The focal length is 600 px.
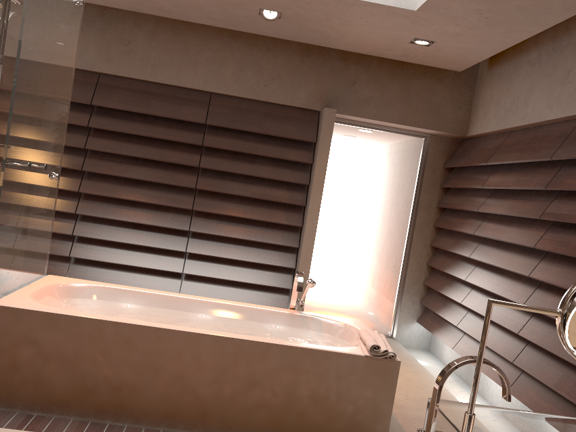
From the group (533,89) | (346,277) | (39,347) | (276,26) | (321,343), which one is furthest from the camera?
(346,277)

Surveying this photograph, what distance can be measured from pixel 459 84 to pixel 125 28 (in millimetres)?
2998

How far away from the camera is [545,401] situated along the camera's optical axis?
3496 millimetres

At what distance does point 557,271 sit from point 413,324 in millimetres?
2378

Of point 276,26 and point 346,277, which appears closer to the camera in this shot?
point 276,26

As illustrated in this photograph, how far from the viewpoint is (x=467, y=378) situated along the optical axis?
490 centimetres

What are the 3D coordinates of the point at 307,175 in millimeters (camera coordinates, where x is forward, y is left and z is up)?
(5364, -178, 365)

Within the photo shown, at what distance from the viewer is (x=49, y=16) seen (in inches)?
121

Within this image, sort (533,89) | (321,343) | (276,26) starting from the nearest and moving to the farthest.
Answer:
(321,343) < (533,89) < (276,26)

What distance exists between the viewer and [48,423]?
109 inches

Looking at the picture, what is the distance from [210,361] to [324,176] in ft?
8.45

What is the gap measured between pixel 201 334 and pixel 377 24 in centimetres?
257

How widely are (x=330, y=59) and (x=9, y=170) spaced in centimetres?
325

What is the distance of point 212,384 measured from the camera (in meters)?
2.92

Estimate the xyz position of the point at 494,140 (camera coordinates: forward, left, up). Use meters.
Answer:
(5.00, -1.71, 0.63)

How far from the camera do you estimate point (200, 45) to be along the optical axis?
207 inches

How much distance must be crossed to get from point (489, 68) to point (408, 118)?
79cm

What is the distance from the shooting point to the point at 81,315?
9.40ft

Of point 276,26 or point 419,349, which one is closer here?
point 276,26

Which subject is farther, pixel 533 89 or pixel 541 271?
pixel 533 89

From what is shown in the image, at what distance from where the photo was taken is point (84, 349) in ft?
9.38

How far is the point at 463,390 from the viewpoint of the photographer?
469 cm

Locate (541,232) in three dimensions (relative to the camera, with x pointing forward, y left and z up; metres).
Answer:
(3.88, -1.63, -0.11)
